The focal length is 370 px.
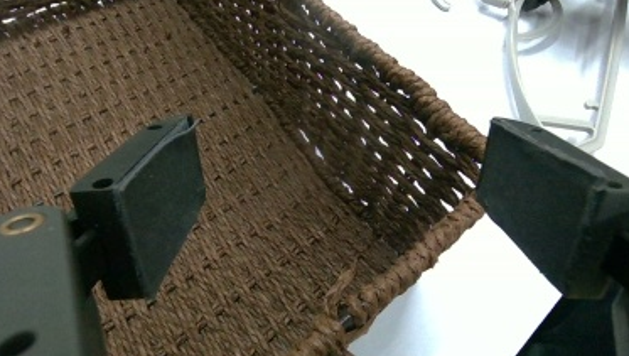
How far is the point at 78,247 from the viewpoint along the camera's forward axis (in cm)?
6.6

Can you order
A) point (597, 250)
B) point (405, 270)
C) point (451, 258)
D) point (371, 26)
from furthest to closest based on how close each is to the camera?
1. point (371, 26)
2. point (451, 258)
3. point (405, 270)
4. point (597, 250)

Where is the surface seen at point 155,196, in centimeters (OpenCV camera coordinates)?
(-3.5, 0.4, 8.1)

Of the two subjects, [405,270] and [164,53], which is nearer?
[405,270]

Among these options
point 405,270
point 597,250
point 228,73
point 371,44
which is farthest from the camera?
point 228,73

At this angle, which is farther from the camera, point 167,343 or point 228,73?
point 228,73

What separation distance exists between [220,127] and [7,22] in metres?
0.215

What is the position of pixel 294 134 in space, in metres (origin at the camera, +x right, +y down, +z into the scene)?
(-0.015, -0.033, 0.273)

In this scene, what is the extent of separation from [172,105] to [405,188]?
195 millimetres

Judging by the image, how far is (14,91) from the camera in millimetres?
279

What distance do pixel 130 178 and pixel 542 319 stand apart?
0.251 m

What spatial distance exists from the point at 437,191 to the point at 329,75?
3.35 inches

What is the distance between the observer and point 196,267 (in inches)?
8.64

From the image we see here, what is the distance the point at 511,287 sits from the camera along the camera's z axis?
0.233 m

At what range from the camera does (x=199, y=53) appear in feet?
1.044

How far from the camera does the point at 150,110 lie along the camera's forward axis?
281 mm

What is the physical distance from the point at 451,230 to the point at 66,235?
105 millimetres

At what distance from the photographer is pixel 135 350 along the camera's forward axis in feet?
0.633

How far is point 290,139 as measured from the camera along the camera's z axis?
276 millimetres

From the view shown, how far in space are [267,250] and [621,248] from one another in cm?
18.6

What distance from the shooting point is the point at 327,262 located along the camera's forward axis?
22.8 cm

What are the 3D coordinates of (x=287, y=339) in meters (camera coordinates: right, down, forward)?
(-0.015, 0.089, 0.202)

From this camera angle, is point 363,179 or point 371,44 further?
point 363,179
